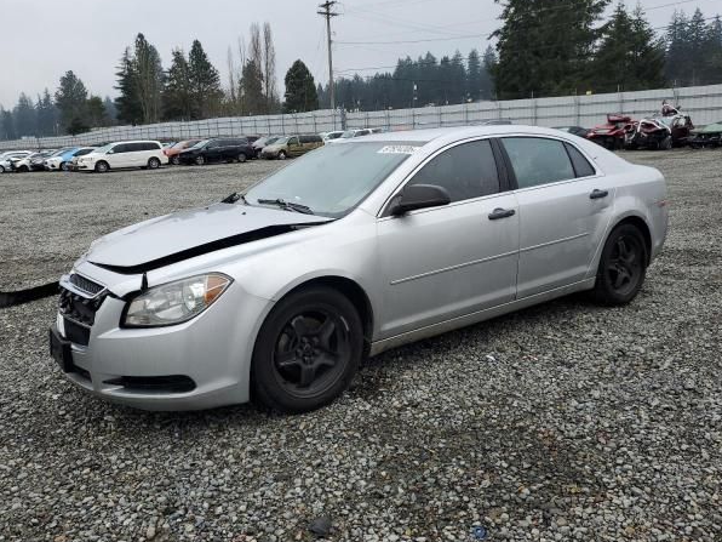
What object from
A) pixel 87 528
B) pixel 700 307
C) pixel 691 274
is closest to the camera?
pixel 87 528

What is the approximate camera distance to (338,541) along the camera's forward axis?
8.17 feet

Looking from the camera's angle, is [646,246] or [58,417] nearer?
[58,417]

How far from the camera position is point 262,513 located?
2.67 m

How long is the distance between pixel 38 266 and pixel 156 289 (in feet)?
20.0

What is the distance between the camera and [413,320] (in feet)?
12.8

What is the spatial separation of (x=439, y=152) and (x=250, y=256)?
1.56m

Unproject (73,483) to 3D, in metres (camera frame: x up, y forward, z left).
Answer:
(-0.98, 2.95, 1.33)

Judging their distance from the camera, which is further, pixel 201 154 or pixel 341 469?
pixel 201 154

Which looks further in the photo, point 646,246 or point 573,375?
point 646,246

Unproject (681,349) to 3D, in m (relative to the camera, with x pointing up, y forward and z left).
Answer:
(-0.53, 4.29, -2.16)

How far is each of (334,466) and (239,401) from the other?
0.62 m

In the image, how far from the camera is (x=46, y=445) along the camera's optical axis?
3.31 m

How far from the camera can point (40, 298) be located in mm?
6265

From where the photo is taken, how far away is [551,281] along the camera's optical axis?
4.66m

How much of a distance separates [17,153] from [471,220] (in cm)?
4175

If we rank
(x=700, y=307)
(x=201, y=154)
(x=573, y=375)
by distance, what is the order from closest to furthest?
(x=573, y=375) → (x=700, y=307) → (x=201, y=154)

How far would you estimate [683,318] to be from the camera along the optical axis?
16.2 feet

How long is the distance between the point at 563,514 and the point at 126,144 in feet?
109

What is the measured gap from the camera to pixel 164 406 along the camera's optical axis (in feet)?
10.4

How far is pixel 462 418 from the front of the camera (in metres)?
3.42

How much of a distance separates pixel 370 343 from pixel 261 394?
0.75m

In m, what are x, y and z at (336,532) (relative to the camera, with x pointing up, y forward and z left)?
(-1.04, 2.54, 0.10)
